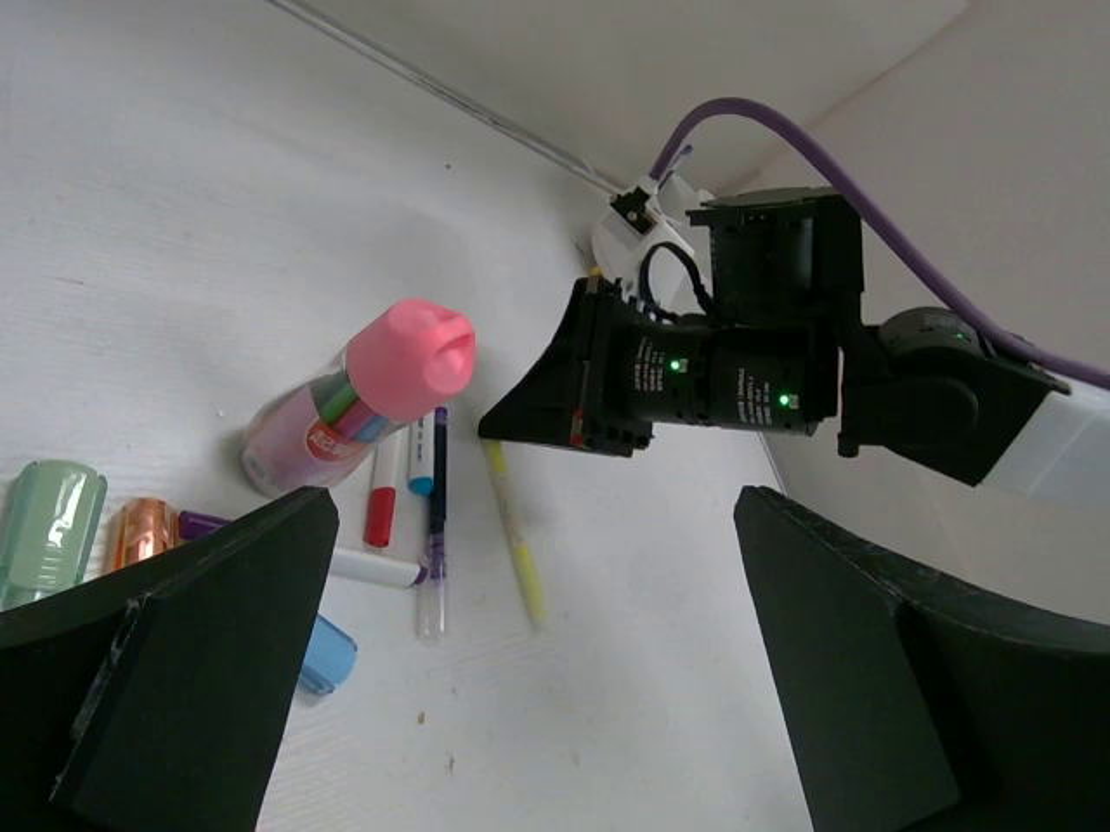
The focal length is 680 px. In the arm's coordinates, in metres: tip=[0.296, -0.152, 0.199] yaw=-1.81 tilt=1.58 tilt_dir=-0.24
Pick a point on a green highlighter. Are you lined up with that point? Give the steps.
Green highlighter: at (59, 494)
Spot straight below the gripper: (188, 696)
Offset right in the picture: about -0.070 m
Offset up in the picture: about 0.050 m
Picture right, in the arm's axes = (cos(yaw), sin(yaw)) = (cos(-1.81), sin(-1.81)) = (-0.237, -0.972)
Picture up, in the arm's axes = (-sin(yaw), cos(yaw)) = (0.972, -0.237)
Move = offset right * picture right + offset up * picture up = -0.070 * (-0.237, -0.972) + 0.050 * (0.972, -0.237) = (0.065, 0.056) m
Goal = tip + move = (0.296, -0.152) + (0.065, 0.056) = (0.361, -0.096) m
Distance to move = sqrt(0.065^2 + 0.056^2) = 0.086 m
Lined up (within 0.02 m)? 0.086 >= 0.02, so no
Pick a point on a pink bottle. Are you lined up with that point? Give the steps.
Pink bottle: at (410, 359)
Spot straight below the gripper: (188, 696)
Offset right in the picture: about 0.000 m
Offset up in the picture: about 0.092 m
Picture right, in the arm's axes = (cos(yaw), sin(yaw)) = (cos(-1.81), sin(-1.81)) = (-0.237, -0.972)
Picture up, in the arm's axes = (-sin(yaw), cos(yaw)) = (0.972, -0.237)
Move = offset right * picture right + offset up * picture up = 0.000 * (-0.237, -0.972) + 0.092 * (0.972, -0.237) = (0.089, -0.022) m
Goal = tip + move = (0.296, -0.152) + (0.089, -0.022) = (0.385, -0.174) m
Distance to move = sqrt(0.089^2 + (-0.022)^2) = 0.092 m
Lined up (within 0.02 m)? 0.092 >= 0.02, so no
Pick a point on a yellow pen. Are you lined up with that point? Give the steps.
Yellow pen: at (495, 458)
Spot straight below the gripper: (188, 696)
Offset right in the picture: about 0.137 m
Offset up in the picture: about 0.182 m
Picture right, in the arm's axes = (cos(yaw), sin(yaw)) = (cos(-1.81), sin(-1.81)) = (-0.237, -0.972)
Picture up, in the arm's axes = (-sin(yaw), cos(yaw)) = (0.972, -0.237)
Move = offset right * picture right + offset up * picture up = 0.137 * (-0.237, -0.972) + 0.182 * (0.972, -0.237) = (0.144, -0.176) m
Goal = tip + move = (0.296, -0.152) + (0.144, -0.176) = (0.440, -0.328) m
Distance to move = sqrt(0.144^2 + (-0.176)^2) = 0.227 m
Lined up (within 0.02 m)? 0.227 >= 0.02, so no
